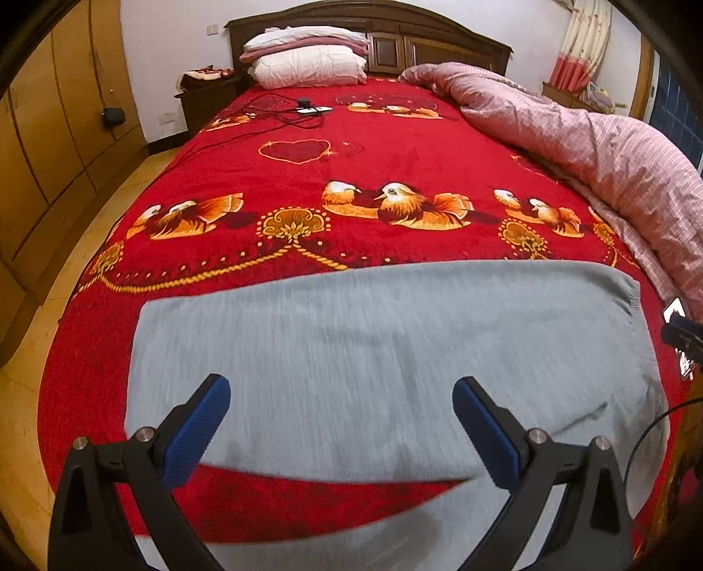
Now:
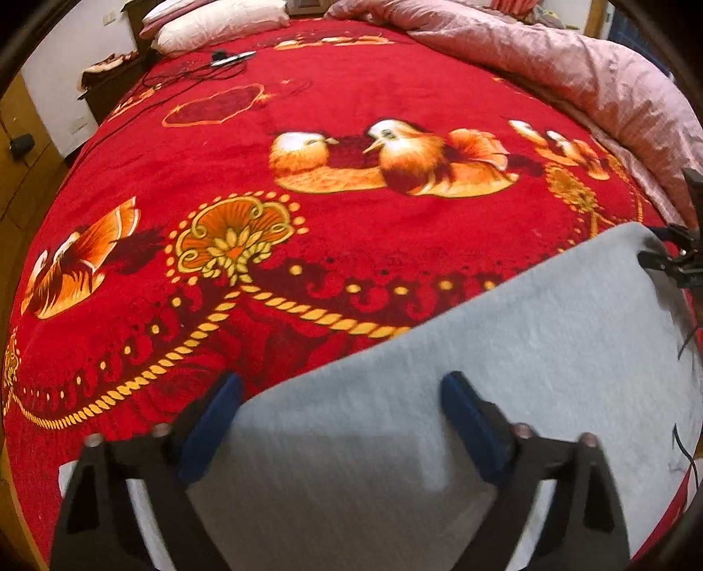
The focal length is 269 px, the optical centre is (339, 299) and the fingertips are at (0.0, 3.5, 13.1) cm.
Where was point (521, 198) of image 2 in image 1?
[464, 235]
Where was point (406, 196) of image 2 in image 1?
[386, 224]
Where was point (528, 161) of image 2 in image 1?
[489, 216]
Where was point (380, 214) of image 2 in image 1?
[368, 228]
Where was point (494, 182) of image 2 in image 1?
[448, 225]
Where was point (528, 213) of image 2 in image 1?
[465, 242]
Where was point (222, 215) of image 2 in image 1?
[291, 214]
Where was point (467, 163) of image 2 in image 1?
[434, 212]
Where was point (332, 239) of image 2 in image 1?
[341, 234]
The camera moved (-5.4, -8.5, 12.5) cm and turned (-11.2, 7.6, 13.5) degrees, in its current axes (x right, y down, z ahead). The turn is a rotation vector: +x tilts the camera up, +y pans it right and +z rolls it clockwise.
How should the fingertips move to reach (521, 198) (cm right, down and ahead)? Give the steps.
Match in image 1: (464, 235)
Lens distortion: too large to triangulate
Estimated depth: about 15.7 cm
Right of the camera: about 13.6 cm
Down from the camera: about -7.5 cm
Offset = (right, down, depth) - fingertips = (13.6, -7.5, 15.7) - (0.0, 3.5, 13.1) = (13.6, -11.0, 2.6) cm
Between the fingers? no
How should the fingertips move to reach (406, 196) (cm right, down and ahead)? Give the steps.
Match in image 1: (386, 224)
Lens distortion: small
With the camera's turn undone = (386, 224) rotated by (11.2, -7.6, -13.5) degrees = (326, 159)
Parallax in x = 326 - 406 = -80 px
Pixels from centre = 326 - 339 = -13 px
Depth = (focal length * move right - pixels from centre * move ahead) / parallax = (269 * (-5.4) - (-13) * 12.5) / (-80) = (-1452.6 - (-162.5)) / (-80) = -1290.1 / (-80) = 16.1 cm
Right of the camera: about 4.3 cm
Down from the camera: about -6.6 cm
Offset = (right, down, depth) - fingertips = (4.3, -6.6, 16.1) - (0.0, 3.5, 13.1) = (4.3, -10.1, 3.0) cm
Between the fingers? no
